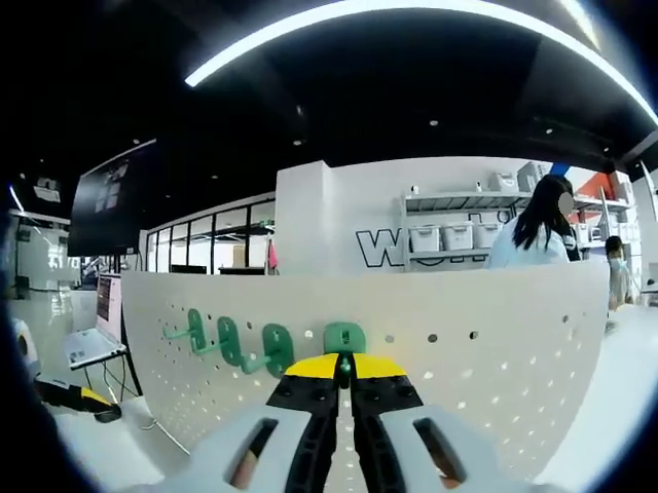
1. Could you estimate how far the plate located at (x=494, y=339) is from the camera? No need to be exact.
Depth: 10 cm.
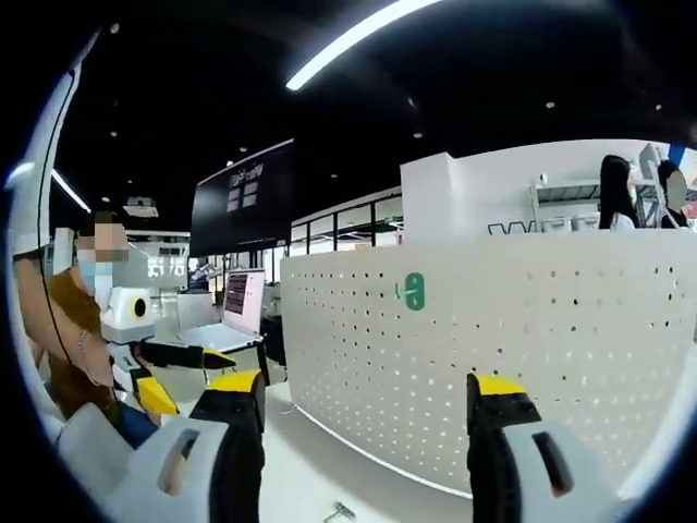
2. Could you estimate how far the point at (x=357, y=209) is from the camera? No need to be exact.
Depth: 445 cm.
